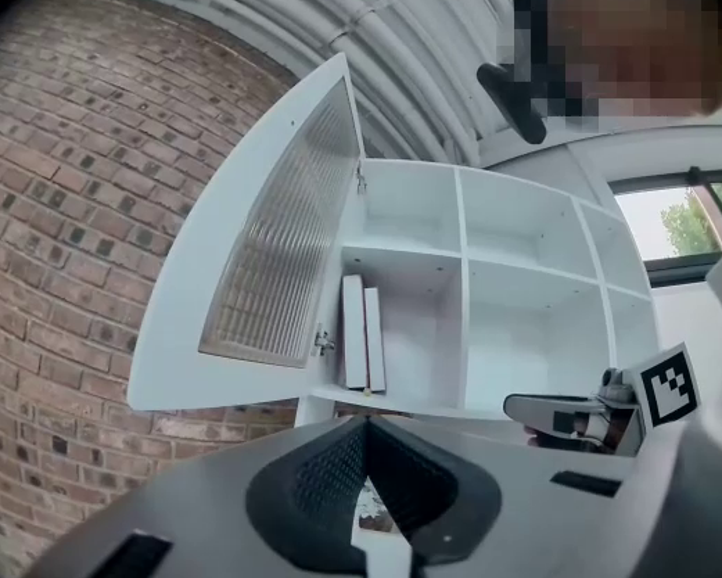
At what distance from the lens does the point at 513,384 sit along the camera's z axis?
0.495 meters

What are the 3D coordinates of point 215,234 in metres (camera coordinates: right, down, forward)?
(-0.119, -0.046, 0.153)

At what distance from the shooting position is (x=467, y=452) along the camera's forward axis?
0.058 m

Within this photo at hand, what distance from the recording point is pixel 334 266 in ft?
1.445

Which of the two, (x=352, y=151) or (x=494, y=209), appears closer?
(x=352, y=151)

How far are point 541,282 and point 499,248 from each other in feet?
0.973

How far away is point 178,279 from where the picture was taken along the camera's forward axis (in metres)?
0.122

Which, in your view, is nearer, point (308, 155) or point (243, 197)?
point (243, 197)

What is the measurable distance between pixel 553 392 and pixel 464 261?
1.686 feet

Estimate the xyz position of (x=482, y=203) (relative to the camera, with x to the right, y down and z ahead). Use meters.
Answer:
(0.397, -0.292, 0.610)

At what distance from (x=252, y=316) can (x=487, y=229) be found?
2.656 feet

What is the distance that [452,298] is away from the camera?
0.456m

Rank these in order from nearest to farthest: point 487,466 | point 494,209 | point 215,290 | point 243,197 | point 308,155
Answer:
point 487,466, point 215,290, point 243,197, point 308,155, point 494,209

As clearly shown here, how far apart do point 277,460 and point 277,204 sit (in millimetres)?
246

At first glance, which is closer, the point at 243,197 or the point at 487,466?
the point at 487,466

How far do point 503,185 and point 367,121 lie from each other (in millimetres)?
864

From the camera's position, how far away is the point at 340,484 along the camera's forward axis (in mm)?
69

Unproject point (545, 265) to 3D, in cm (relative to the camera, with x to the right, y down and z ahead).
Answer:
(65.5, -9.9, 59.8)

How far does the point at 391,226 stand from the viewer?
2.497 ft

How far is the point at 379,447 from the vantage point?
8.5 cm

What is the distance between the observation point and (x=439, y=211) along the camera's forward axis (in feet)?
2.278

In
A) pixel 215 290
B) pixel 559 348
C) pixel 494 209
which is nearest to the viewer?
pixel 215 290

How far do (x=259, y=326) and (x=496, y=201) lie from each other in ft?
2.438
